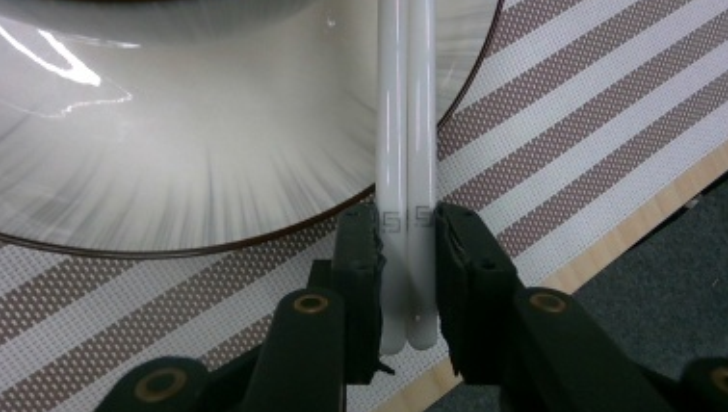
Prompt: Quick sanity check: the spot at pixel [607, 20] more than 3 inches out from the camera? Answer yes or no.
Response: yes

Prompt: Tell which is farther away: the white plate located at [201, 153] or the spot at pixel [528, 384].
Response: the white plate located at [201, 153]

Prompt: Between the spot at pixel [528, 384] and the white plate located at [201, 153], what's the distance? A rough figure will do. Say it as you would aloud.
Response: four inches

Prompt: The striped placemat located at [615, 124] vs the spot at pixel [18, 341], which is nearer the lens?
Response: the spot at pixel [18, 341]

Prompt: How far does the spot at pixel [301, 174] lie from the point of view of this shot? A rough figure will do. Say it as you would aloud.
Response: five inches

